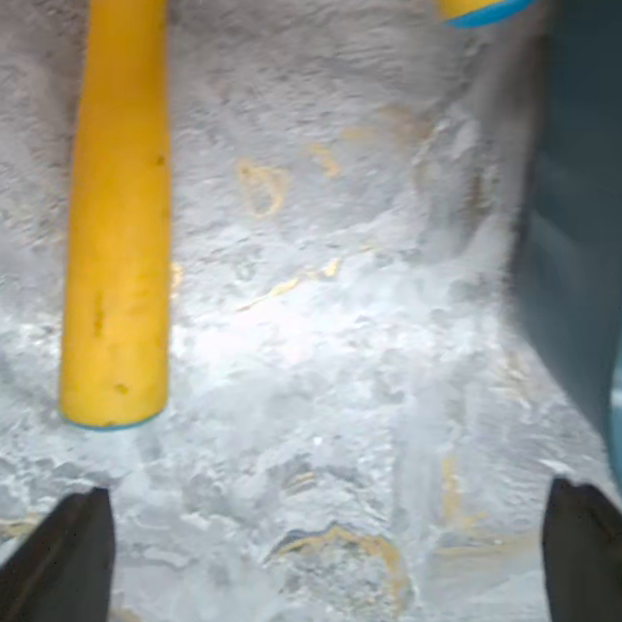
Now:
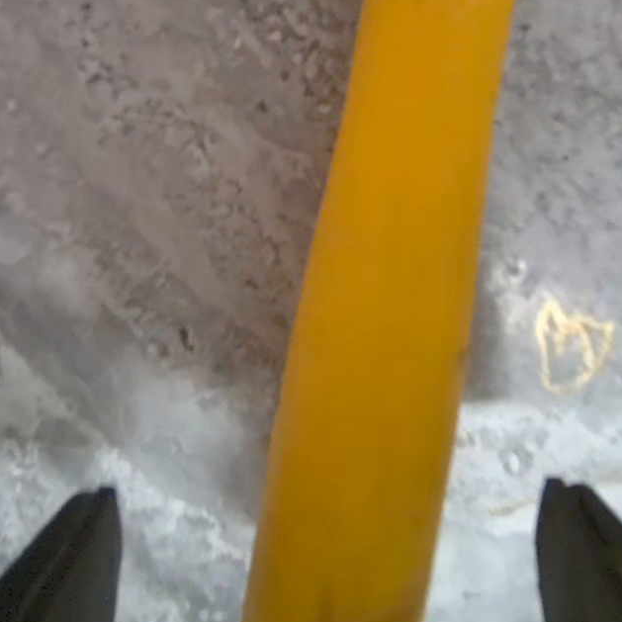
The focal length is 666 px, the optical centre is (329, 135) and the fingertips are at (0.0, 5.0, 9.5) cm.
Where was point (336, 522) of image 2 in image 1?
[98, 252]
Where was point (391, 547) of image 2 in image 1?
[132, 263]
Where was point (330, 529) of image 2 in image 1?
[96, 257]
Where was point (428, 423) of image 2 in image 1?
[145, 189]
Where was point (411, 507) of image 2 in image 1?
[139, 244]
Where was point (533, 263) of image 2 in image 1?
[226, 135]
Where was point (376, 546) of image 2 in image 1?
[122, 262]
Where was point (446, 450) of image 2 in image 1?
[164, 215]
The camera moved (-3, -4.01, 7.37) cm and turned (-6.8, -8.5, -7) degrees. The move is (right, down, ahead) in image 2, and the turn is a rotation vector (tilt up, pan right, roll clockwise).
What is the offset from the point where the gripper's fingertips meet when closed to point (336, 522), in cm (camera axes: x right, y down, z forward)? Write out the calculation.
In image 1: (98, 252)
Lens distortion: small
Without the rotation = (98, 252) rotated by (6.8, 8.5, 7) degrees = (199, 147)
Disparity in y = 147 − 522 = -375 px
Pixels from centre = 147 − 135 = 12 px
Depth = (focal length × move down − pixels from centre × move ahead) ÷ disparity = (666 × (-4.01) − 12 × 7.37) ÷ (-375) = (-2670.66 − 88.44) ÷ (-375) = -2759.1 ÷ (-375) = 7.4 cm
Right of the camera ≈ 0.1 cm
Down from the camera ≈ 4.0 cm
From the fingertips = (right, down, depth) − fingertips = (0.1, 4.0, 7.4) − (0.0, 5.0, 9.5) = (0.1, -1.0, -2.1) cm
If I closed now, would that point be between the fingertips? no
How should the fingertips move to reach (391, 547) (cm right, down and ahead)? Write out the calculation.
In image 1: (132, 263)
Lens distortion: small
Without the rotation = (132, 263) rotated by (6.8, 8.5, 7) degrees = (229, 162)
Disparity in y = 162 − 547 = -385 px
Pixels from centre = 162 − 135 = 27 px
Depth = (focal length × move down − pixels from centre × move ahead) ÷ disparity = (666 × (-4.01) − 27 × 7.37) ÷ (-385) = (-2670.66 − 198.99) ÷ (-385) = -2869.65 ÷ (-385) = 7.5 cm
Right of the camera ≈ 0.7 cm
Down from the camera ≈ 4.3 cm
From the fingertips = (right, down, depth) − fingertips = (0.7, 4.3, 7.5) − (0.0, 5.0, 9.5) = (0.7, -0.7, -2.0) cm
If I closed now, would that point be between the fingertips? maybe
